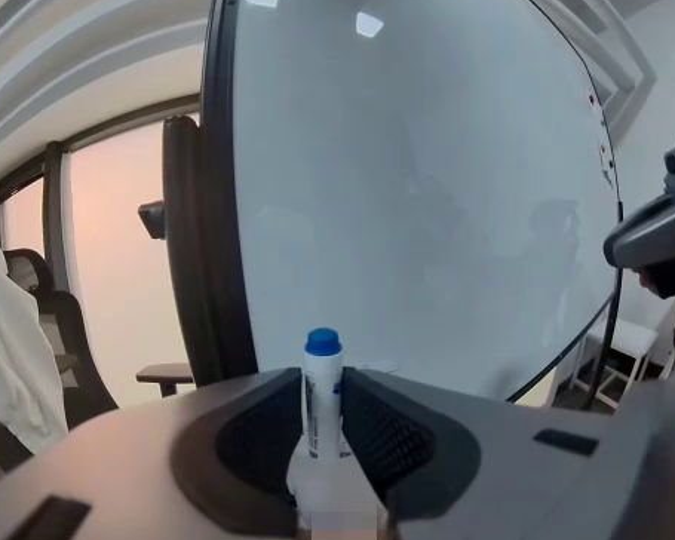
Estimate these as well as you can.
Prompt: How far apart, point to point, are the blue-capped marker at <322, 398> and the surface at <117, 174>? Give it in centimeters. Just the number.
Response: 134.0

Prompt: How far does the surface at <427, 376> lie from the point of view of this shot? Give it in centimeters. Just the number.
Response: 18.8

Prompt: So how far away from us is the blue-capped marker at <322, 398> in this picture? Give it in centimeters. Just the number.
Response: 9.8

